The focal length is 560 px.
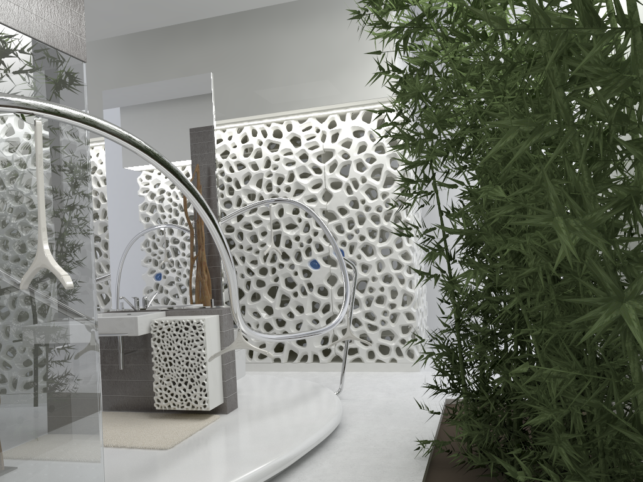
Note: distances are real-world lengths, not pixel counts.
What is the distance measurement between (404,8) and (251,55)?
13.0ft

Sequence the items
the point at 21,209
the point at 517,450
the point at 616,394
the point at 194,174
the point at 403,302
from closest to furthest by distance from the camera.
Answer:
1. the point at 616,394
2. the point at 517,450
3. the point at 21,209
4. the point at 194,174
5. the point at 403,302

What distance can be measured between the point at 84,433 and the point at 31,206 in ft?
4.01

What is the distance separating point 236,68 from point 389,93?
74.9 inches

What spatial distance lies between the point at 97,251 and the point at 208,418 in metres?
5.29

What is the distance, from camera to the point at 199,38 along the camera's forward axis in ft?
22.5

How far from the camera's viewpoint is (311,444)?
3.79 m

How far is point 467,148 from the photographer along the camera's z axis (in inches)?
98.2

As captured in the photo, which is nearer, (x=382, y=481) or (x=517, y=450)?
(x=517, y=450)

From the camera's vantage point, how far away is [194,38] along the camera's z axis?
6.86 metres

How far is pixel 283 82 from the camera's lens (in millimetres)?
6519

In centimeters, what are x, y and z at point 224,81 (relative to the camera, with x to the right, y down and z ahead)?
(-117, -193, 674)

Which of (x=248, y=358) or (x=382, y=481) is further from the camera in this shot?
(x=248, y=358)

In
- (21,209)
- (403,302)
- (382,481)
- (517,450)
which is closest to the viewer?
(517,450)

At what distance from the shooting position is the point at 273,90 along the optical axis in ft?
21.5

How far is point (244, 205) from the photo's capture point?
7.20 m

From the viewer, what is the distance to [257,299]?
7.30 m

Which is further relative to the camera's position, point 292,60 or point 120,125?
point 292,60

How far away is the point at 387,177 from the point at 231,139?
2384mm

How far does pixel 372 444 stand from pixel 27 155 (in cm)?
293

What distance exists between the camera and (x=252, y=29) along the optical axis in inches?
261

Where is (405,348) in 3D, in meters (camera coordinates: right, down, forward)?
(0.97, 1.24, 6.47)

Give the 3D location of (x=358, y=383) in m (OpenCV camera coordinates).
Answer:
(0.40, 1.54, 6.02)
